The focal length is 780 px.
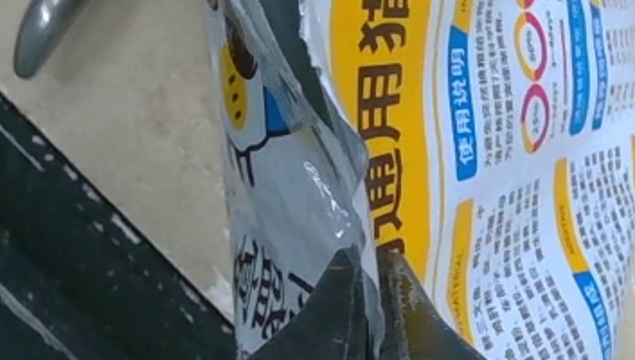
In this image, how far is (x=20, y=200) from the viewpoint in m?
0.383

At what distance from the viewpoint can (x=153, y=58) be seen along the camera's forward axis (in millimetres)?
382

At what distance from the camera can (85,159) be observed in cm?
38.5

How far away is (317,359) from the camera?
0.302 ft

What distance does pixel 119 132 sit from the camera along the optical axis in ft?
1.261

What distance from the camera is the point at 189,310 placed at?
38.8 centimetres

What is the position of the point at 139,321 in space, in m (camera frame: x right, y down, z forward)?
(-0.085, 0.068, 0.387)

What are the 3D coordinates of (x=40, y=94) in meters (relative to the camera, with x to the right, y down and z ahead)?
(-0.131, -0.041, 0.383)

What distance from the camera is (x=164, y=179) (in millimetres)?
386

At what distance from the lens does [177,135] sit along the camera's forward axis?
0.385 m

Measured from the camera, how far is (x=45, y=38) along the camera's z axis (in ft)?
1.224

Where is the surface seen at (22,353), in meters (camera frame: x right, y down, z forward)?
(-0.139, 0.083, 0.384)
